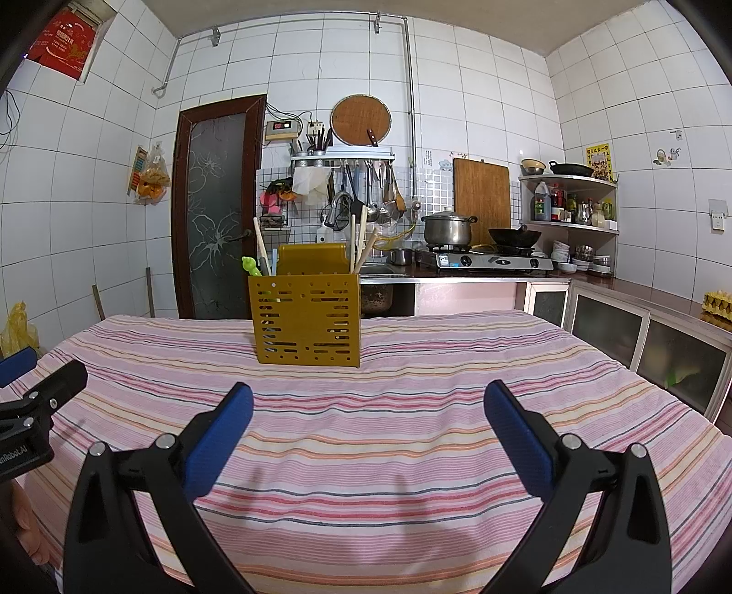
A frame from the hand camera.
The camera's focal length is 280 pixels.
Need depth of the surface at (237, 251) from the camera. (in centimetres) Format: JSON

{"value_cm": 161.0}

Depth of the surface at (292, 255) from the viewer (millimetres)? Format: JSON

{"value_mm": 426}

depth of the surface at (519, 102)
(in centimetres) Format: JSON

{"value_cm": 154.3}

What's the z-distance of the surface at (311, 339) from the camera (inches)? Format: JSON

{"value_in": 15.0}

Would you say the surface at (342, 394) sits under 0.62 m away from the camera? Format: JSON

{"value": true}

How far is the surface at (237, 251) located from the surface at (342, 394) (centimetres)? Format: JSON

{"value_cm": 157.5}

